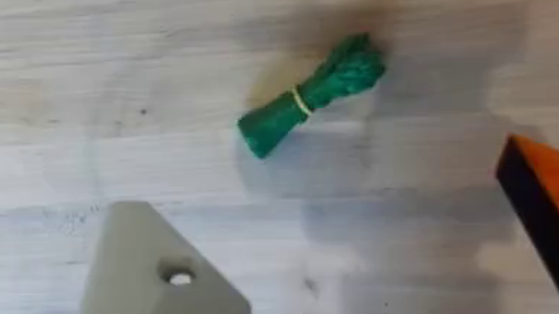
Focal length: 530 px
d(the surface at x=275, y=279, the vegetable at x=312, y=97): 0.127m
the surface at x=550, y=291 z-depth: 0.338m
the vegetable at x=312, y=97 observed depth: 0.322m
